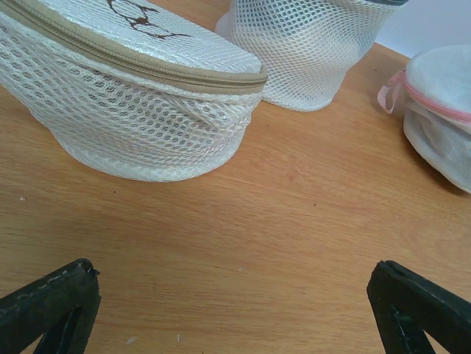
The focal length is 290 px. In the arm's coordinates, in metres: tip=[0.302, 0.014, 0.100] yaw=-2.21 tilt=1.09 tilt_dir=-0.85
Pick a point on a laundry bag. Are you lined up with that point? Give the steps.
Laundry bag: at (143, 94)
Spot straight below the gripper: (174, 317)
Error right in the image ≈ -0.044 m
Error up in the image ≈ 0.082 m
Image right, in the arm's axes = (cos(yaw), sin(yaw)) = (cos(-2.21), sin(-2.21)) = (-0.597, -0.803)
Image up, in the arm's axes = (-sin(yaw), cos(yaw)) = (0.803, -0.597)
Move = error right × image right + error up × image up = -0.044 × (-0.597, -0.803) + 0.082 × (0.803, -0.597) = (0.092, -0.014) m
Goal = tip + move = (0.302, 0.014) + (0.092, -0.014) = (0.394, 0.000) m
Length of the move = √(0.092² + (-0.014)²) = 0.093 m
Lined up (within 0.02 m)? 0.093 ≥ 0.02, so no
